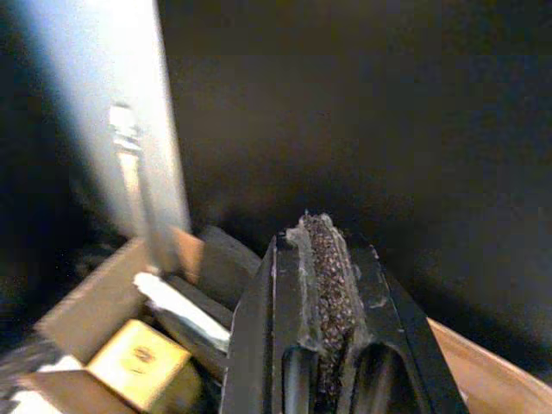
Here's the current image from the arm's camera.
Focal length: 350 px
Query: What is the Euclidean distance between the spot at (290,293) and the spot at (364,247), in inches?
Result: Approx. 1.0 inches
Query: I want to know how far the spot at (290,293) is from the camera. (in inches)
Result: Approx. 2.8 inches
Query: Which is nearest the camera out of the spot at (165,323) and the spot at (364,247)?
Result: The spot at (364,247)
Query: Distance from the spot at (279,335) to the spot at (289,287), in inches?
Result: Approx. 0.5 inches
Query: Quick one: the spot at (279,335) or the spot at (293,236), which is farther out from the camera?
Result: The spot at (293,236)
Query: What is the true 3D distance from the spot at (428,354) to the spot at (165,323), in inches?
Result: Approx. 17.4 inches
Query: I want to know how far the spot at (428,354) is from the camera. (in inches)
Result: Approx. 2.5 inches
